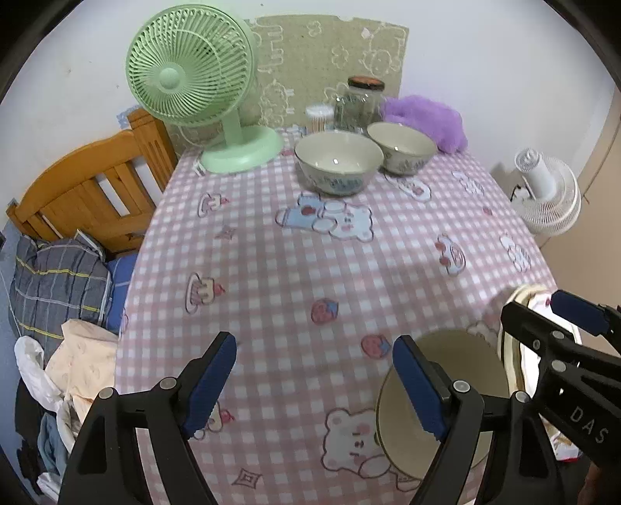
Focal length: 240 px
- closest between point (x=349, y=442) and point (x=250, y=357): point (x=349, y=442)
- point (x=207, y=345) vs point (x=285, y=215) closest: point (x=207, y=345)
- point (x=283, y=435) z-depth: 19 cm
